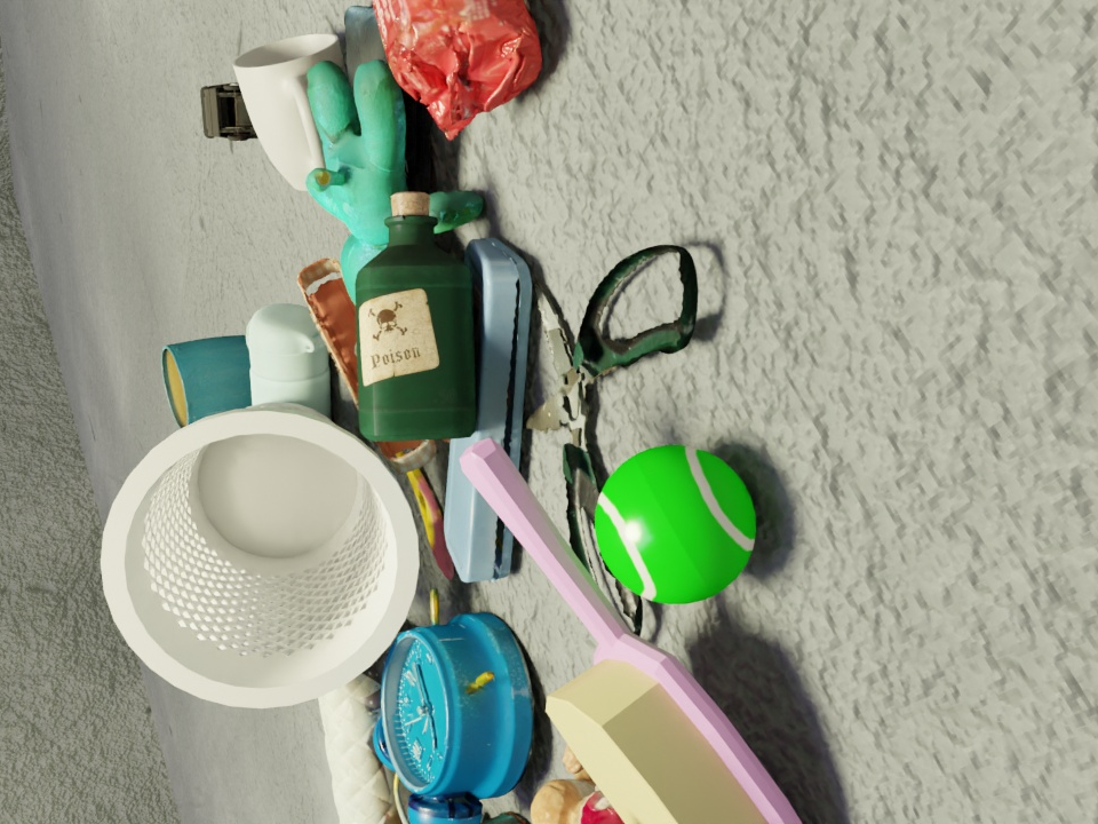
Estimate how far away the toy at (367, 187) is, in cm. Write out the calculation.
Edge pixels: (322, 61), (436, 234)
Physical size ≈ 12.2 cm
Apparent size = √((436 - 322)² + (234 - 61)²) = 207 px
Focal length ≈ 1050 px
Distance = focal length × physical size / apparent size = 1050 × 12.2 / 207 = 61.9 cm
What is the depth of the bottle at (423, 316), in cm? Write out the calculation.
Edge pixels: (411, 190), (418, 440)
Physical size ≈ 13.5 cm
Apparent size = √((418 - 411)² + (440 - 190)²) = 250 px
Distance = focal length × physical size / apparent size = 1050 × 13.5 / 250 = 56.7 cm
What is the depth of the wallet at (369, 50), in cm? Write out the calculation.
Edge pixels: (345, 11), (435, 185)
Physical size ≈ 12.2 cm
Apparent size = √((435 - 345)² + (185 - 11)²) = 196 px
Distance = focal length × physical size / apparent size = 1050 × 12.2 / 196 = 65.4 cm
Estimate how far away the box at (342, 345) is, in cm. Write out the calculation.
Edge pixels: (311, 264), (418, 468)
Physical size ≈ 15.6 cm
Apparent size = √((418 - 311)² + (468 - 264)²) = 230 px
Distance = focal length × physical size / apparent size = 1050 × 15.6 / 230 = 71.2 cm
